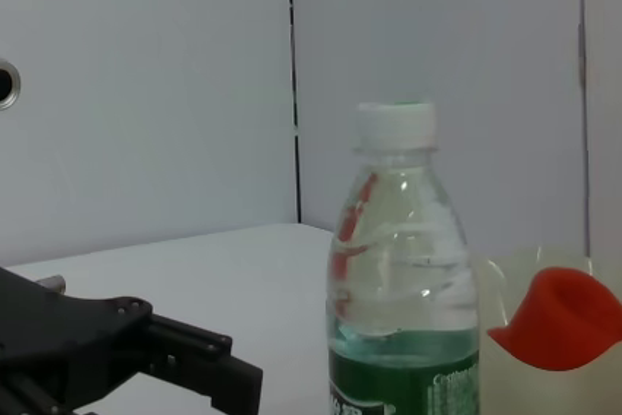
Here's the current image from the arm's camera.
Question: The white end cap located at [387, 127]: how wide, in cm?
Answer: 1.8

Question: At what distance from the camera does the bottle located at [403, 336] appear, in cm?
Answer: 32.9

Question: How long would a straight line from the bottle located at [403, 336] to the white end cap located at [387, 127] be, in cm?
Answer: 7.8

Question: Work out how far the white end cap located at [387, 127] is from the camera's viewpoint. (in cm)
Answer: 34.1

